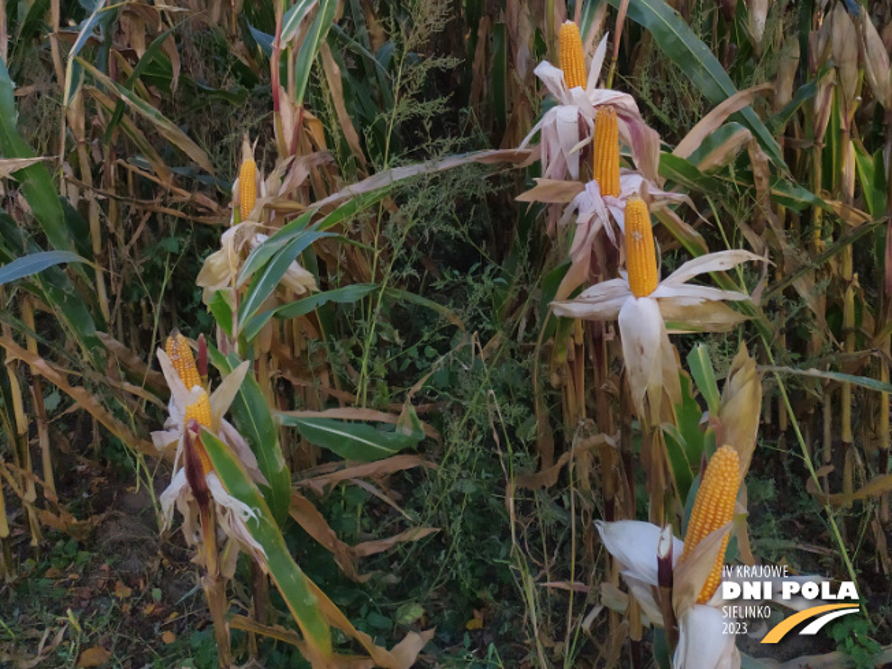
- farther object (the yellow corn cob at pixel x=714, y=510 | the green corn leaf at pixel x=272, y=549): The green corn leaf
- depth to pixel x=290, y=4: 6.1 ft
- pixel x=490, y=452 observed depth: 7.1 ft
- distance from camera to pixel x=747, y=407: 4.7 ft
- pixel x=245, y=71 depth estimate: 7.7 ft
- point-to-point distance pixel x=245, y=71–the yellow corn cob at pixel x=714, y=510: 4.5 ft
